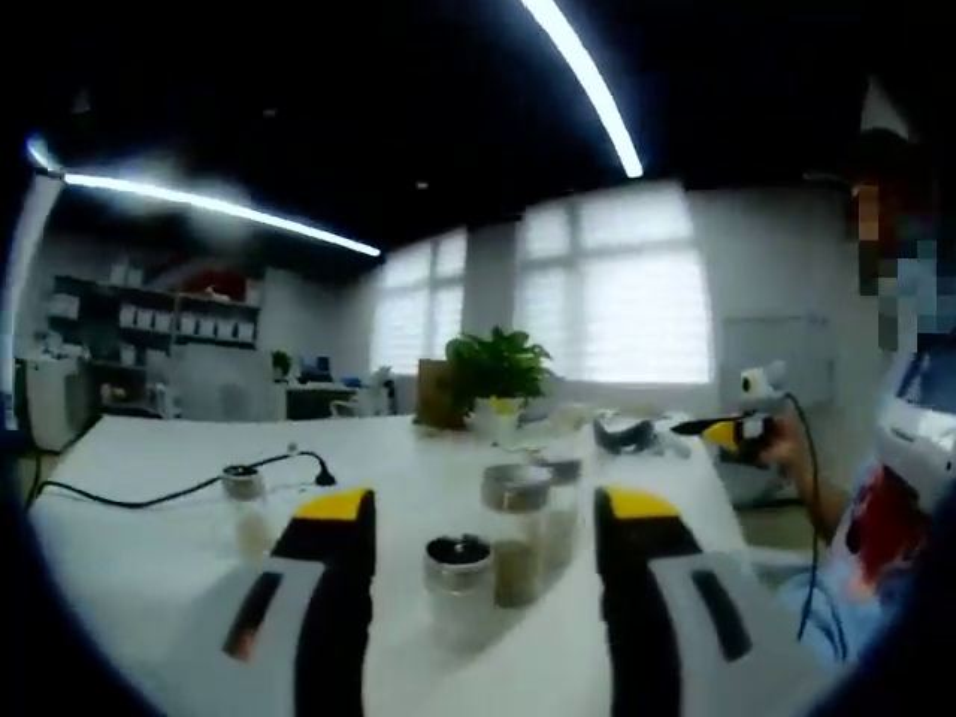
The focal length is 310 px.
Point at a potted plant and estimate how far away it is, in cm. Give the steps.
Pixel: (499, 372)
Edges: (451, 375), (547, 375)
Span in pixels = 547 - 451 = 96 px
Real span ≈ 32.5 cm
Distance = focal length × real span / span in pixels = 310 × 32.5 / 96 = 104.9 cm
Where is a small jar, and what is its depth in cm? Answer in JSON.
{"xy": [516, 489], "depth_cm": 21.1}
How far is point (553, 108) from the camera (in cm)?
176.1
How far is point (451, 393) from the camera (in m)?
1.003
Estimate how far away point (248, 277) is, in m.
3.821
